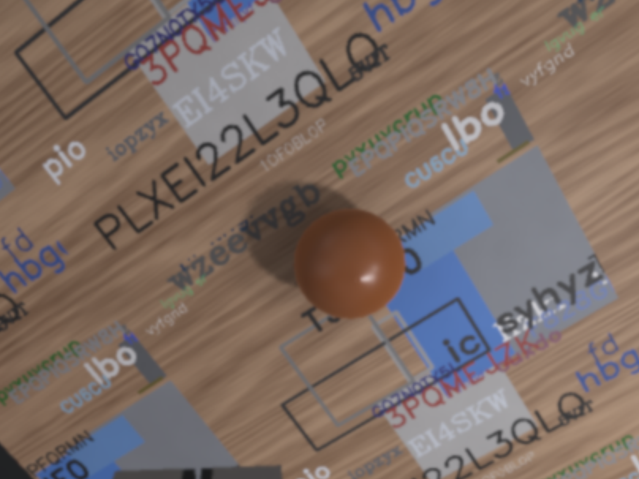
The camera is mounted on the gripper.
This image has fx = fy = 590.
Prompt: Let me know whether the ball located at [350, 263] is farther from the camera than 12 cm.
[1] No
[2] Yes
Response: [2]

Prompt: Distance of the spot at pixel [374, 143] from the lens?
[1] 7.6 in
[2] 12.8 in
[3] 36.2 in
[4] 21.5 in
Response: [2]

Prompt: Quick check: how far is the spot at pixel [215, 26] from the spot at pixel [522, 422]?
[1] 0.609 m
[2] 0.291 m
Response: [2]

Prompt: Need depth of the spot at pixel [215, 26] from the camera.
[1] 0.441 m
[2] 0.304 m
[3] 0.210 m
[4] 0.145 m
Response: [2]

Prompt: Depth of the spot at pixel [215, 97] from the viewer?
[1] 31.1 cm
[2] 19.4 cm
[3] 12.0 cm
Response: [1]

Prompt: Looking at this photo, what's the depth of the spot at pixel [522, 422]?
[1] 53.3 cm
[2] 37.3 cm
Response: [2]

